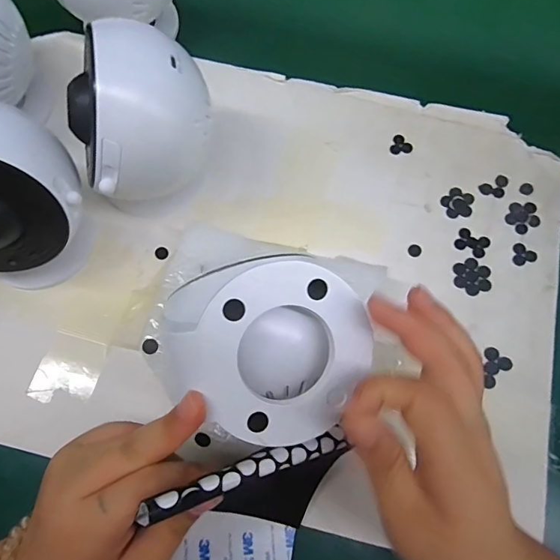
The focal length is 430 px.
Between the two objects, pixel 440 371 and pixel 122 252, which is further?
pixel 122 252

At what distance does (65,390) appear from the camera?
0.30 m

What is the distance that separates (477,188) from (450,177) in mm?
23

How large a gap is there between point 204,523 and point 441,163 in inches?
12.96

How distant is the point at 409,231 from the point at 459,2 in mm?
1107

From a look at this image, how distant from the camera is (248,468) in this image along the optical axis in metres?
0.19

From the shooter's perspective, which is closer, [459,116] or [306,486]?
[306,486]

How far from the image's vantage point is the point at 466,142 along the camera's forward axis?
1.210 feet

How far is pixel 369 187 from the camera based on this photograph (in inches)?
14.13

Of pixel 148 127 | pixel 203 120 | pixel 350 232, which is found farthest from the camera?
pixel 350 232

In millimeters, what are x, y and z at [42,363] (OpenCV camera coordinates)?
(-174, 62, 303)

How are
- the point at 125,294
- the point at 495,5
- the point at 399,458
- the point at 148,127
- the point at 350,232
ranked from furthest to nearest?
the point at 495,5 > the point at 350,232 > the point at 125,294 > the point at 148,127 > the point at 399,458

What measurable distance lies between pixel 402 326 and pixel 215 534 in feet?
0.61

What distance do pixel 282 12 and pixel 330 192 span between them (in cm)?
106.3

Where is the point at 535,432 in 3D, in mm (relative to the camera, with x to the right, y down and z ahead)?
(180, 108, 304)

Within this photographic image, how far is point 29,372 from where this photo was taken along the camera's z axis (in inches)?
11.84

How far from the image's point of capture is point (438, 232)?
1.143 feet

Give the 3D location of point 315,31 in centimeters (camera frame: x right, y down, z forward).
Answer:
(9.5, -68.4, 121.3)

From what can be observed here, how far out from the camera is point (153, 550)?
0.631 feet

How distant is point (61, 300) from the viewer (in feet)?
1.04

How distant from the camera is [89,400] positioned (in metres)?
0.30

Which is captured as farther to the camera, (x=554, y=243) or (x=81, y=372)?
(x=554, y=243)

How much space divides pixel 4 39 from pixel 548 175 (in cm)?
42.2
